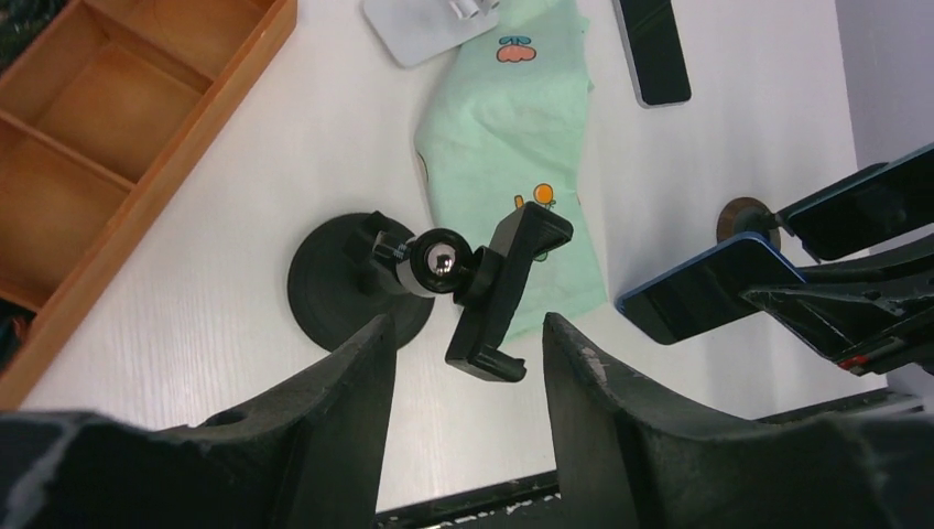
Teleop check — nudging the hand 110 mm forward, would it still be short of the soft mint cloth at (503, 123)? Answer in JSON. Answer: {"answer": true}
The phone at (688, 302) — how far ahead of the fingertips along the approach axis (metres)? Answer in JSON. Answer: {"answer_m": 0.157}
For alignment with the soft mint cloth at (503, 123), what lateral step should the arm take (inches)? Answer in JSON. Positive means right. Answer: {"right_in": 1.1}
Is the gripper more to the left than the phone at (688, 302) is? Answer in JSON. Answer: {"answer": true}
